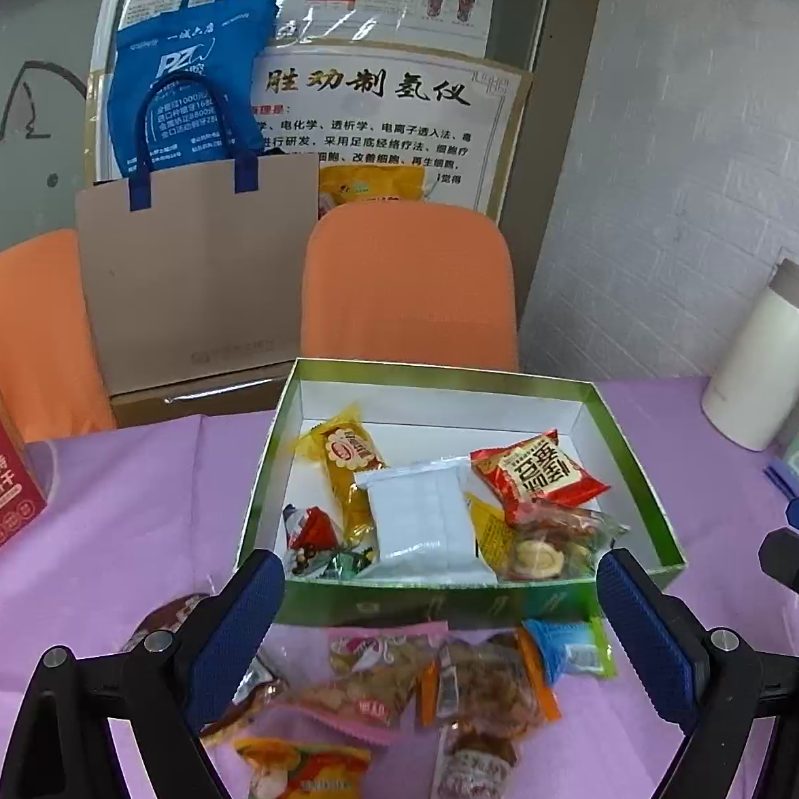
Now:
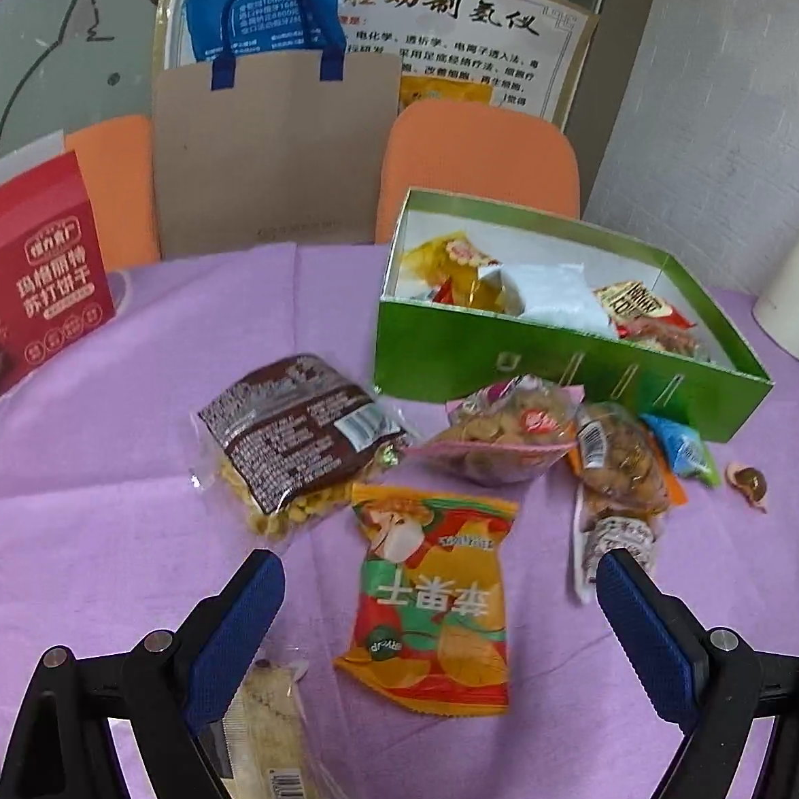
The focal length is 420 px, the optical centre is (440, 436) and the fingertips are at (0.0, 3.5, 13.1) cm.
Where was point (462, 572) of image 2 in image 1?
out of view
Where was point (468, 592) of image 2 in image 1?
out of view
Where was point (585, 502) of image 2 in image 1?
[451, 725]
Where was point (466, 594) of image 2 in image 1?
out of view
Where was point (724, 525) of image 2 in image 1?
[617, 715]
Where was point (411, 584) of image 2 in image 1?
out of view
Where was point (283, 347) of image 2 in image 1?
[182, 568]
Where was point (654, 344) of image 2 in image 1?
[542, 546]
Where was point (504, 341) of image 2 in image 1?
[358, 596]
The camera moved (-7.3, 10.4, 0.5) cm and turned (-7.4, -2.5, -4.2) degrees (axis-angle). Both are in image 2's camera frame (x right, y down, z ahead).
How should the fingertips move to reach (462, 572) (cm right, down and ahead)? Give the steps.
Match in image 1: out of view, so can't triangulate
Depth ≈ 16.1 cm
Right of the camera ≈ 0.8 cm
Down from the camera ≈ 5.4 cm
From the fingertips = (right, down, depth) - fingertips = (0.8, 5.4, 16.1) - (0.0, 3.5, 13.1) = (0.8, 1.9, 3.0) cm
Between the fingers? no
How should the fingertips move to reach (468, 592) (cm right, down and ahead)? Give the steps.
Match in image 1: out of view, so can't triangulate
Depth ≈ 15.9 cm
Right of the camera ≈ 1.1 cm
Down from the camera ≈ 6.2 cm
From the fingertips = (right, down, depth) - fingertips = (1.1, 6.2, 15.9) - (0.0, 3.5, 13.1) = (1.1, 2.7, 2.8) cm
Between the fingers? no
